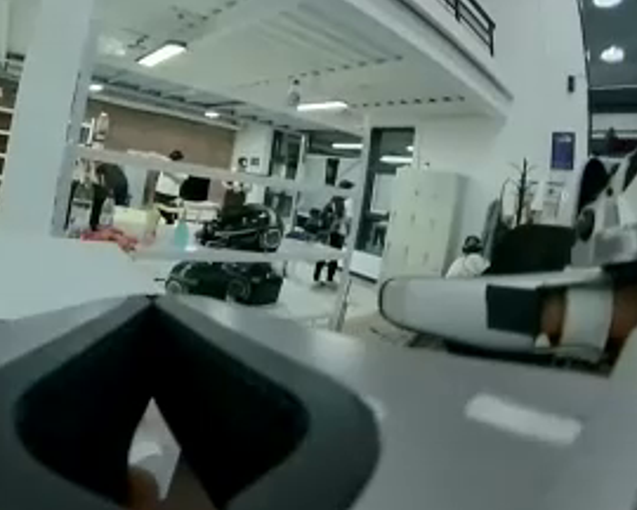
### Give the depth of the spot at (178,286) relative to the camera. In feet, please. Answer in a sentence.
I'd say 6.3 feet.

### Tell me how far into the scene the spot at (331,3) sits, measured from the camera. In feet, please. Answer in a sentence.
It's about 6.3 feet away.

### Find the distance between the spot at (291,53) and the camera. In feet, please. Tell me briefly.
About 11.3 feet from the camera.

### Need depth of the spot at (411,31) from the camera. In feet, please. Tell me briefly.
Approximately 8.1 feet.

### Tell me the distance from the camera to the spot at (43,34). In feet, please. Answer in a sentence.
I'd estimate 2.6 feet.

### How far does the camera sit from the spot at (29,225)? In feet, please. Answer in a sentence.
I'd say 3.2 feet.

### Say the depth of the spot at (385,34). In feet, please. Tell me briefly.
Depth: 7.8 feet.

